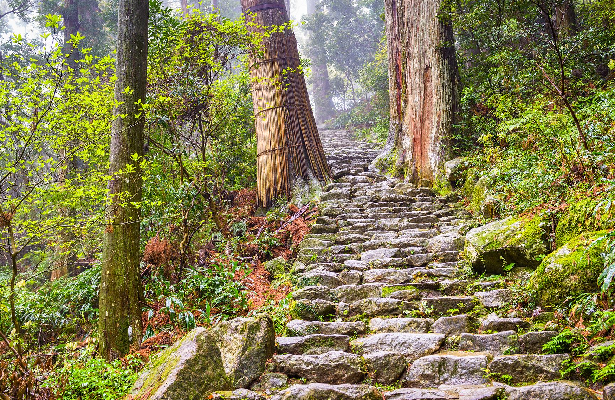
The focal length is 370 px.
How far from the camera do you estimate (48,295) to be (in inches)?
228

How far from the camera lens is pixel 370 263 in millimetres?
4505

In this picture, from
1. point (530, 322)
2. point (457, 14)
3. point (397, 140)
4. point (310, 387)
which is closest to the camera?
point (310, 387)

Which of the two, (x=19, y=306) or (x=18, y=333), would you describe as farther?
(x=19, y=306)

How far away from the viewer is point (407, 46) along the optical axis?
8.07 metres

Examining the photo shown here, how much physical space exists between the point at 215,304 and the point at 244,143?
4461 mm

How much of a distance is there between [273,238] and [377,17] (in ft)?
63.4

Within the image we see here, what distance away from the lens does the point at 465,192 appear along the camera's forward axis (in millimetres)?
6025

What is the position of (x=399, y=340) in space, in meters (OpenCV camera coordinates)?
(0.73, 1.12, 2.97)

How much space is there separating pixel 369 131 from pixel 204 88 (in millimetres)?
9866

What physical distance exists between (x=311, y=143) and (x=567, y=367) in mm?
5670

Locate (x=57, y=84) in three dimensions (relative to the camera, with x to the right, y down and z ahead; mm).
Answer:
(-2149, -989, 3140)

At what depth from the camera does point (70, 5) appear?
12.3m

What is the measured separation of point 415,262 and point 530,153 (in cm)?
209

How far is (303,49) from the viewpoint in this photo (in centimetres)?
2368

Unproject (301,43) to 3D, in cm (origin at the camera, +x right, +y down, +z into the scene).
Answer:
(-49, -1290, 3063)

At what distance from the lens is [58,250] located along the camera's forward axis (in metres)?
7.57

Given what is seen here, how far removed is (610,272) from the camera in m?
2.40

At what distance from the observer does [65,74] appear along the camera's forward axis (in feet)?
16.2

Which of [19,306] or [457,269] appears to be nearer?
[457,269]

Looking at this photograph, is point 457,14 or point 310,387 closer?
point 310,387

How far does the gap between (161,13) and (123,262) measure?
3810mm

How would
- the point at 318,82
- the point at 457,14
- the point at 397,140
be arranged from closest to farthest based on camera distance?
the point at 457,14 < the point at 397,140 < the point at 318,82
